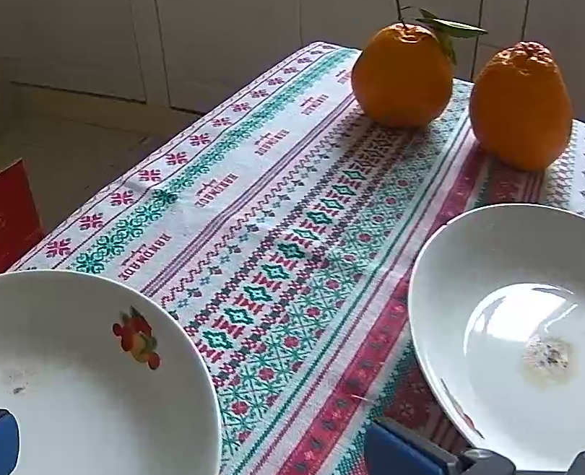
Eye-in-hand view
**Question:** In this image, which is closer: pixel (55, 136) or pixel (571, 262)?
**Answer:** pixel (571, 262)

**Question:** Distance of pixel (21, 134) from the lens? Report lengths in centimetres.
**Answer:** 152.4 cm

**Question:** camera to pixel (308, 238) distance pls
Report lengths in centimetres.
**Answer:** 30.9 cm

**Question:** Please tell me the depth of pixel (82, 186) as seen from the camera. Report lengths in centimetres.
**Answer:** 131.6 cm

